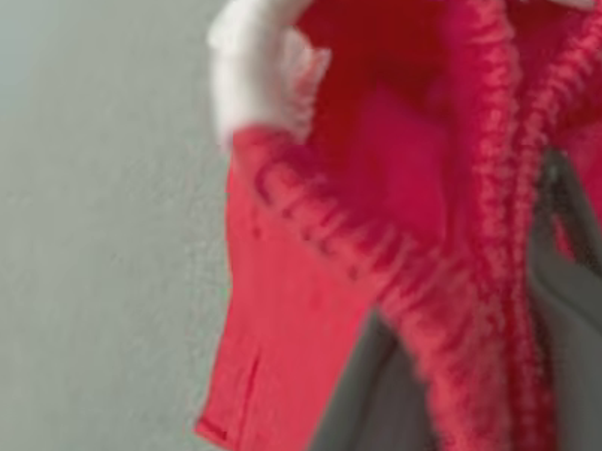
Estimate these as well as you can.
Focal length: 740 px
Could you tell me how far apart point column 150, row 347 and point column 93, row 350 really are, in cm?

4.9 cm

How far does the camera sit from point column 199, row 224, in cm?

31.4 cm

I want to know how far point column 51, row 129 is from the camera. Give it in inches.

18.0 in

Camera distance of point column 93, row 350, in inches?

14.4 in

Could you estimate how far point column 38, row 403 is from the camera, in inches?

15.8 in

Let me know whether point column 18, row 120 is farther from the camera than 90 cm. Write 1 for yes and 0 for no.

0

